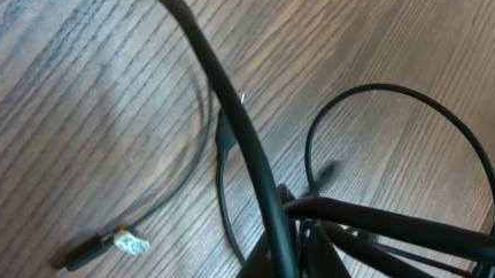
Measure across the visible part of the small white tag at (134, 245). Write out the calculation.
True size ~ 2.4 cm
Endpoints: (114, 235), (146, 251)
Size in pixels = sqrt((146 - 114)**2 + (251 - 235)**2) = 36 px
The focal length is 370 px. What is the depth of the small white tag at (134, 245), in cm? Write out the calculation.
Depth = focal length * true size / size in pixels = 370 * 2.4 / 36 = 24.7 cm
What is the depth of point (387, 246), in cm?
35.6
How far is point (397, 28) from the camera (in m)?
0.353
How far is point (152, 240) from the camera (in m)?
0.247
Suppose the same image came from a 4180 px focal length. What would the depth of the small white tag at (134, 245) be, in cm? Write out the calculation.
Depth = focal length * true size / size in pixels = 4180 * 2.4 / 36 = 278.7 cm
